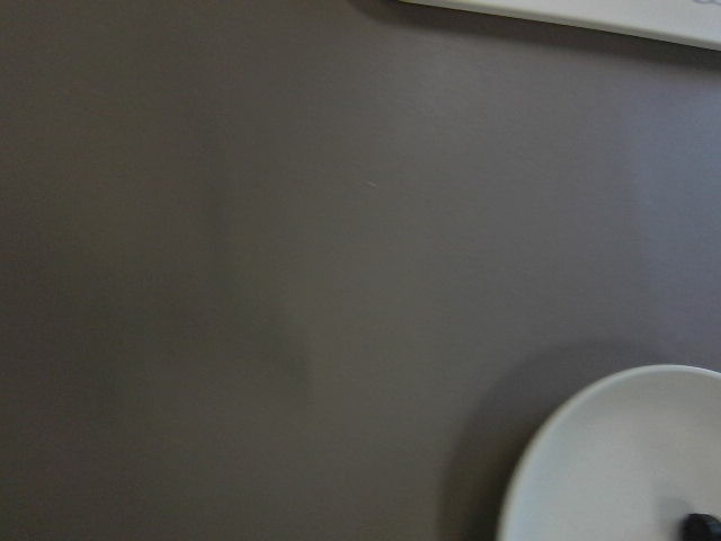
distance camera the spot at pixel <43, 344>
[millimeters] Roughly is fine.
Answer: The distance between the camera and the spot at pixel <43, 344> comes out to 211 mm.
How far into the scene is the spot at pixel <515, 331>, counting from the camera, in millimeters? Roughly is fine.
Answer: The distance from the camera to the spot at pixel <515, 331> is 265 mm.
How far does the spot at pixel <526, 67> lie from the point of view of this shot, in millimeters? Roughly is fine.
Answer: Judging by eye, the spot at pixel <526, 67> is 288 mm from the camera.
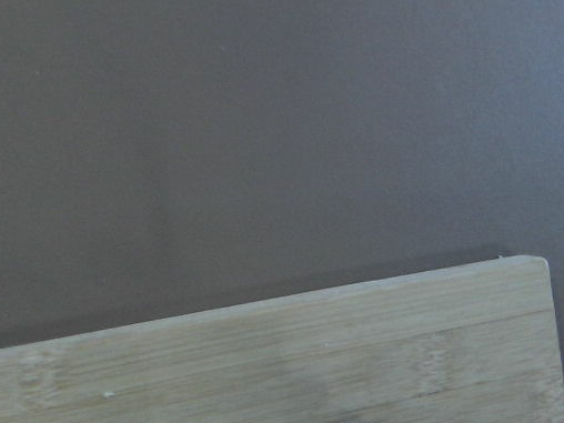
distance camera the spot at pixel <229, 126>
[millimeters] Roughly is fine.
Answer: The distance between the camera and the spot at pixel <229, 126> comes out to 199 mm.
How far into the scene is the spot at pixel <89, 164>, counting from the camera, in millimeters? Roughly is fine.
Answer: The distance from the camera to the spot at pixel <89, 164> is 191 mm.
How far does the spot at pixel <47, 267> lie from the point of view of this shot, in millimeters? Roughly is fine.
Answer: Judging by eye, the spot at pixel <47, 267> is 188 mm from the camera.
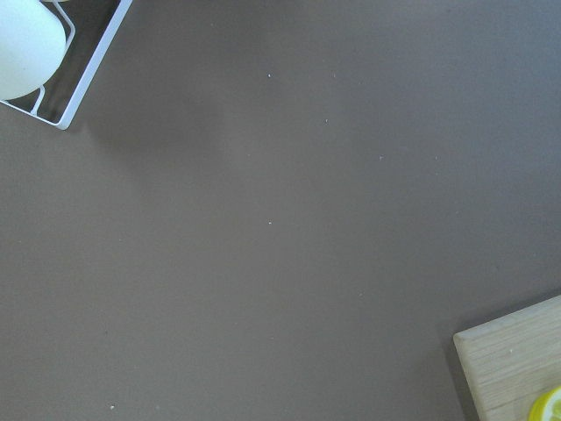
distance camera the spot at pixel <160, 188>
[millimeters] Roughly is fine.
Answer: The distance between the camera and the spot at pixel <160, 188> comes out to 365 mm.
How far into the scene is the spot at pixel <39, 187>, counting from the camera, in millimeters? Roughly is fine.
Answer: The distance from the camera to the spot at pixel <39, 187> is 360 mm.
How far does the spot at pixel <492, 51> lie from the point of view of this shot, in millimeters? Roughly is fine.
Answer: Judging by eye, the spot at pixel <492, 51> is 389 mm from the camera.
